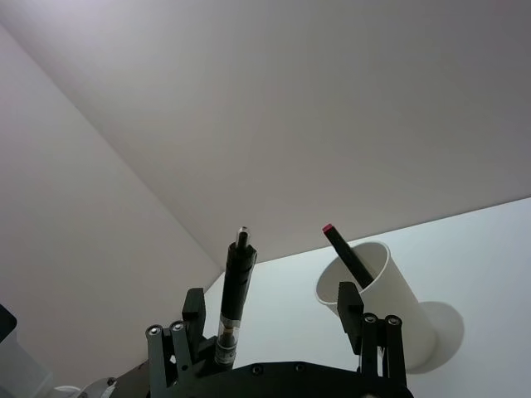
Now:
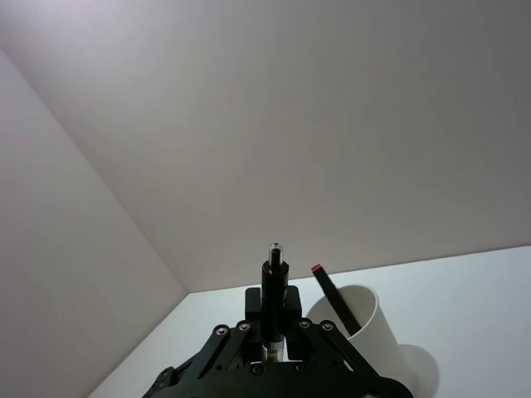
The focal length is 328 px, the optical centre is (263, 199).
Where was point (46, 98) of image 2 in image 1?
[69, 95]
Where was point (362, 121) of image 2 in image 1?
[370, 74]
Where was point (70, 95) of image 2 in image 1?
[90, 89]
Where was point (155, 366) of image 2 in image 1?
hidden
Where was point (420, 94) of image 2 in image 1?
[428, 35]
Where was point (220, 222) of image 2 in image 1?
[242, 198]
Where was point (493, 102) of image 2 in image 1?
[513, 30]
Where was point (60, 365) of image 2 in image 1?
[110, 341]
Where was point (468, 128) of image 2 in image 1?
[486, 66]
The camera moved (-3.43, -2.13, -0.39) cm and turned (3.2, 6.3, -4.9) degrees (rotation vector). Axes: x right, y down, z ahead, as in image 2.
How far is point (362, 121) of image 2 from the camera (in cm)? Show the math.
In image 1: (370, 74)
Lens distortion: small
With the camera's turn undone = (370, 74) rotated by (-3.2, -6.3, 4.9) degrees = (339, 106)
Disparity in x = 339 − 362 = -23 px
Pixels from centre = 339 − 263 = 76 px
Depth = (focal length × move right − pixels from centre × move ahead) ÷ disparity = (328 × (-3.43) − 76 × (-0.39)) ÷ (-23) = (-1125.04 − (-29.64)) ÷ (-23) = -1095.4 ÷ (-23) = 47.6 cm
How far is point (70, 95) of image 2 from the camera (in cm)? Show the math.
In image 1: (90, 89)
Lens distortion: small
With the camera's turn undone = (90, 89) rotated by (-3.2, -6.3, 4.9) degrees = (55, 86)
Disparity in x = 55 − 70 = -15 px
Pixels from centre = 55 − 263 = -208 px
Depth = (focal length × move right − pixels from centre × move ahead) ÷ disparity = (328 × (-3.43) − (-208) × (-0.39)) ÷ (-15) = (-1125.04 − 81.12) ÷ (-15) = -1206.16 ÷ (-15) = 80.4 cm
